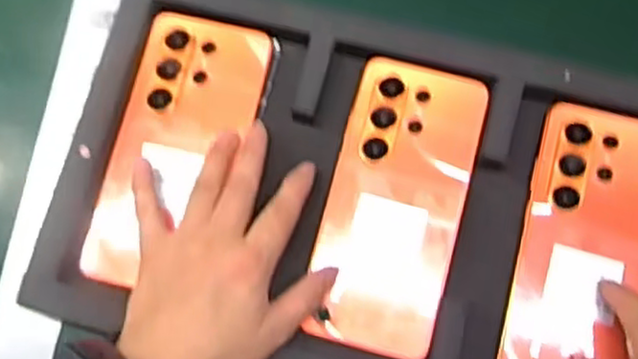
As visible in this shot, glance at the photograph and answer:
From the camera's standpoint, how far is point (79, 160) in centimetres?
42.6

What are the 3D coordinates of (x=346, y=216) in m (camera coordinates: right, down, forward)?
(0.016, 0.022, 0.425)

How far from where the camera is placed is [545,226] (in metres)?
0.42

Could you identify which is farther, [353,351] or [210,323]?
[353,351]

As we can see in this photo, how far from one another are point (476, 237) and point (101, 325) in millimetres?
225

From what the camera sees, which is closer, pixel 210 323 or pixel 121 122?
pixel 210 323

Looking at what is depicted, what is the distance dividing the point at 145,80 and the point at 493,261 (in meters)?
0.24

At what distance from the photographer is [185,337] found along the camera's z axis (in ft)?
1.19

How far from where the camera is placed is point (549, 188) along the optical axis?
427 millimetres

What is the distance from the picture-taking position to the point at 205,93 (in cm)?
44.7

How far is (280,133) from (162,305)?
0.425ft

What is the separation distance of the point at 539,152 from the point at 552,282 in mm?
77

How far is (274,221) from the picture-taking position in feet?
1.31

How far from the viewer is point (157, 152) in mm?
438

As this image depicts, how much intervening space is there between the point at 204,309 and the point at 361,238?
105mm

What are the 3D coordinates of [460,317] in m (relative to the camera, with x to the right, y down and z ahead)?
(0.079, 0.077, 0.405)

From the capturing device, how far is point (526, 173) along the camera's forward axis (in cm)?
43.2

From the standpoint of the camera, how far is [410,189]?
430 mm

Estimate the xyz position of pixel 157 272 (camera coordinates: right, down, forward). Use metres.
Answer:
(-0.087, 0.050, 0.387)

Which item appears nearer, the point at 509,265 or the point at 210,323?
the point at 210,323

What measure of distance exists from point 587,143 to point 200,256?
0.773 ft
